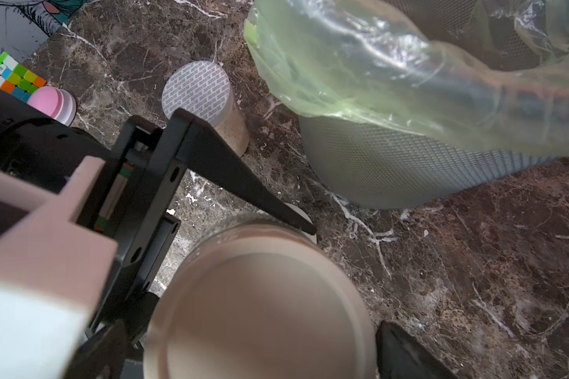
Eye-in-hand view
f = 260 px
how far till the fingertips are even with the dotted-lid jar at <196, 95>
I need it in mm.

around 248 millimeters

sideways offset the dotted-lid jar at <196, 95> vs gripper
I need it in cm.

6.2 centimeters to the left

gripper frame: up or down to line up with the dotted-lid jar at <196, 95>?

up

